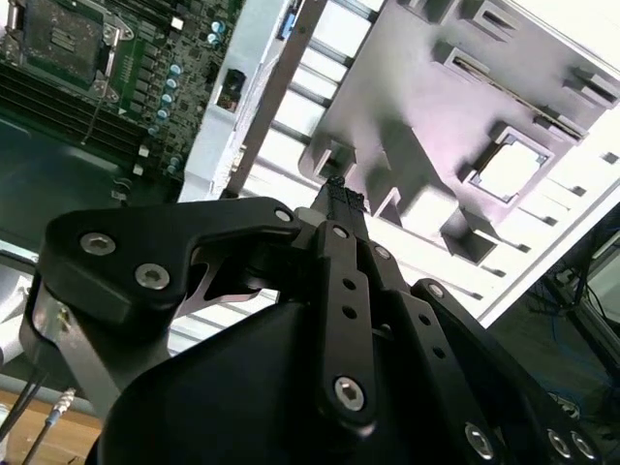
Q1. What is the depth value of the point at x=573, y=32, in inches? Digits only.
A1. 12.2

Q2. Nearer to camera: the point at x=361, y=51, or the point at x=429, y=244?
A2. point at x=361, y=51

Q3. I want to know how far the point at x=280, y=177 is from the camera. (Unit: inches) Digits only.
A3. 15.4

